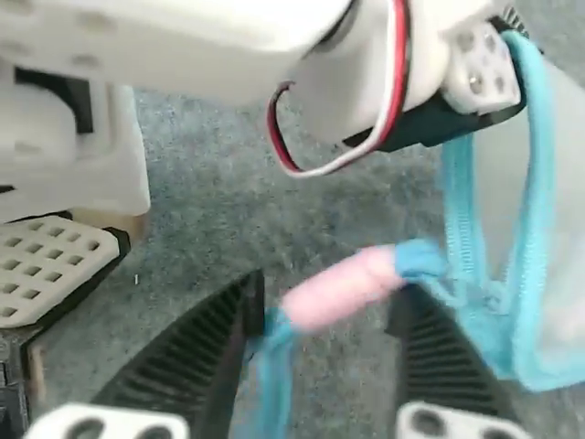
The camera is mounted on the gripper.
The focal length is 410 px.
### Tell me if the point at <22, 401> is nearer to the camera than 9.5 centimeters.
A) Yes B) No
B) No

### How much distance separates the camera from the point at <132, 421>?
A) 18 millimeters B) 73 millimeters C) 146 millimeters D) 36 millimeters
B) 73 millimeters

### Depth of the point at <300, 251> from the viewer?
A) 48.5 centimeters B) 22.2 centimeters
B) 22.2 centimeters

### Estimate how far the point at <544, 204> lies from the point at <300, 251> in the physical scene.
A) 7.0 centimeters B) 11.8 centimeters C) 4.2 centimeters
B) 11.8 centimeters

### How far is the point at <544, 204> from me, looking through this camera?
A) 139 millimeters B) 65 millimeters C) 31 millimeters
A) 139 millimeters

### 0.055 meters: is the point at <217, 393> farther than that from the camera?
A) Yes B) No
A) Yes

